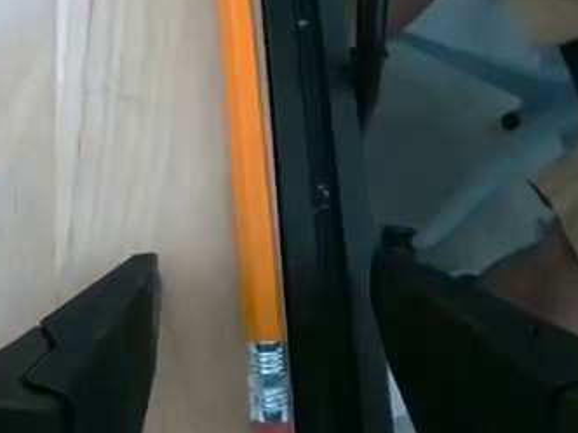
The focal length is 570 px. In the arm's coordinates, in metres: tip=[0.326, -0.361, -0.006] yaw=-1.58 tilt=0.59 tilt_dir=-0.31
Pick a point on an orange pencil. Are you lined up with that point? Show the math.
Orange pencil: at (241, 113)
Spot straight below the gripper: (260, 269)
Gap right in the image ≈ -0.005 m
Gap up in the image ≈ 0.029 m
Image right, in the arm's axes = (cos(yaw), sin(yaw)) = (cos(-1.58), sin(-1.58)) = (-0.009, -1.000)
Image up, in the arm's axes = (-sin(yaw), cos(yaw)) = (1.000, -0.009)
Move = gap right · image right + gap up · image up = -0.005 · (-0.009, -1.000) + 0.029 · (1.000, -0.009) = (0.029, 0.005) m
New position = tip + move = (0.326, -0.361) + (0.029, 0.005) = (0.355, -0.356) m
Distance to move = √(0.029² + 0.005²) = 0.029 m
Lined up (within 0.02 m)? 0.029 ≥ 0.02, so no
